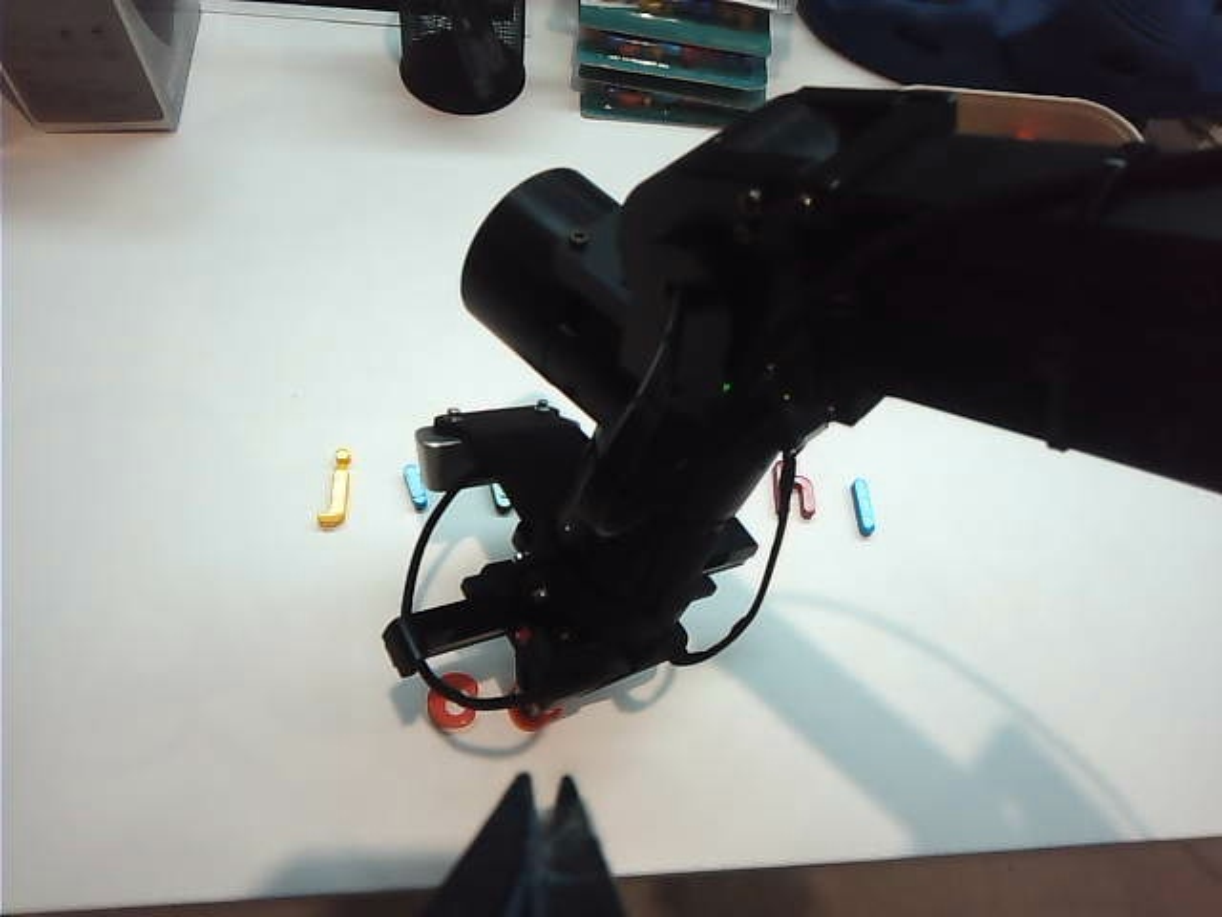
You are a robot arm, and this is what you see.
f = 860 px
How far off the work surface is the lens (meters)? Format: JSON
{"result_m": 0.40}
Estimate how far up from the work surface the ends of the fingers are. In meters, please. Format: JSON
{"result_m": 0.30}
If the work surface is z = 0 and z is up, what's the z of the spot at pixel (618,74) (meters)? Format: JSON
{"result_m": 0.02}
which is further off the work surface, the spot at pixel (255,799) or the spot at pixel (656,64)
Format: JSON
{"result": "spot at pixel (656,64)"}
